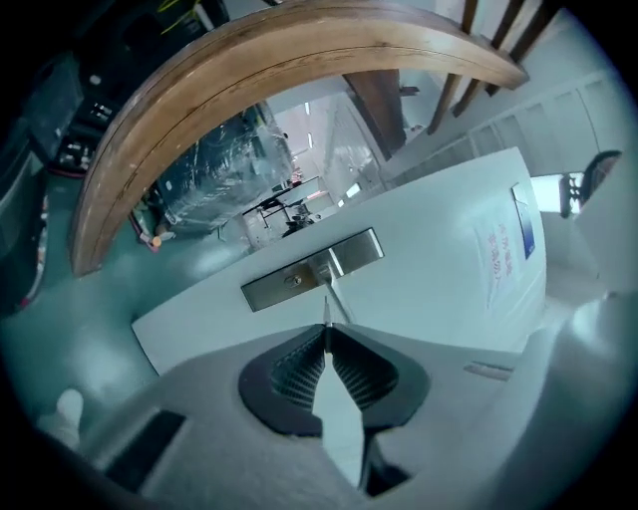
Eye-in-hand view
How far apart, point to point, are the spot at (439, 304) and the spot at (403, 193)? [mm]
262 millimetres
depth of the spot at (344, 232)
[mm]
293 millimetres
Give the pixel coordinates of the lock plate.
(310, 269)
